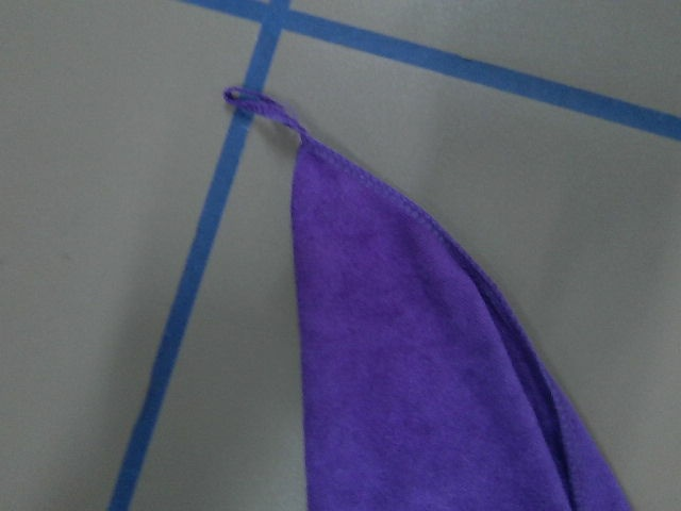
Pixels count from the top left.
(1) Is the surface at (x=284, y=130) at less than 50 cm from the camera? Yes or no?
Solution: Yes.
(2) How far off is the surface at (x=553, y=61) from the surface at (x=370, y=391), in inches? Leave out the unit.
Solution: 6.7
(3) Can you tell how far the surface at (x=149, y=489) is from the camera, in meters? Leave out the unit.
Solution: 0.239
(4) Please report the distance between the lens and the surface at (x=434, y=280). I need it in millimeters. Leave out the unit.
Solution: 217
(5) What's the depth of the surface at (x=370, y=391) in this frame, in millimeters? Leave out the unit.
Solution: 221
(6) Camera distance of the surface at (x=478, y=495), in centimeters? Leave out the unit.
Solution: 21.7
